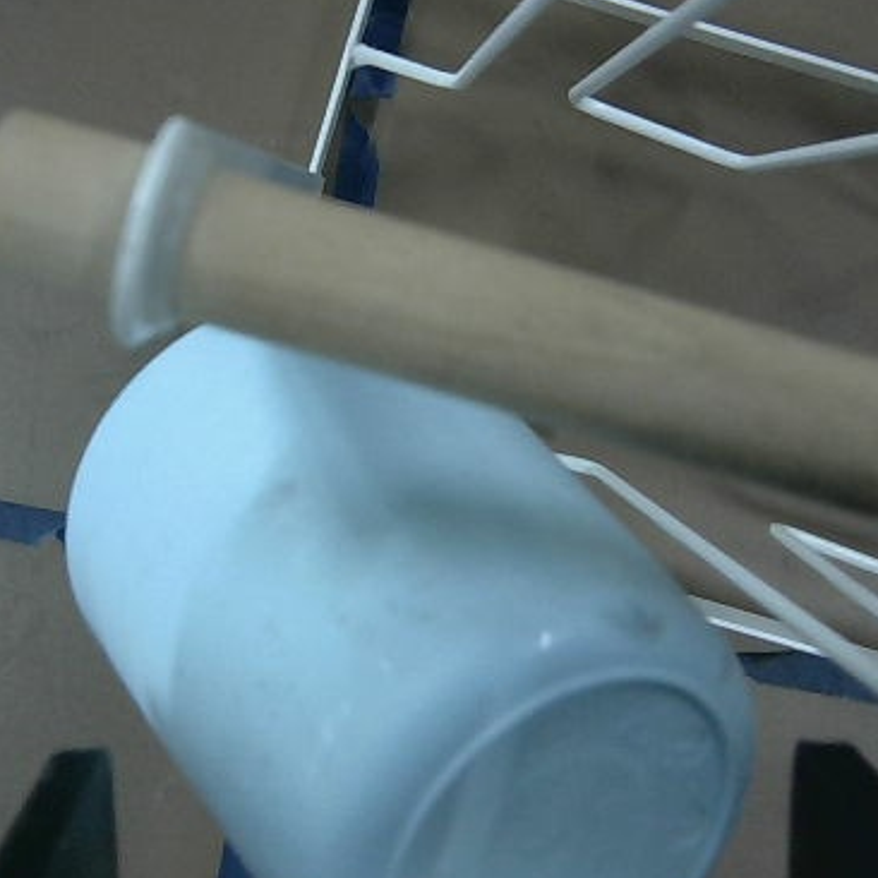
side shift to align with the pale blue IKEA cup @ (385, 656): left 0.4 in
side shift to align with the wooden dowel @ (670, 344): right 0.5 in
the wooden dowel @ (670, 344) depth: 3.6 in
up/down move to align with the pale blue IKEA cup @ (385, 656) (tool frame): up 1.2 in
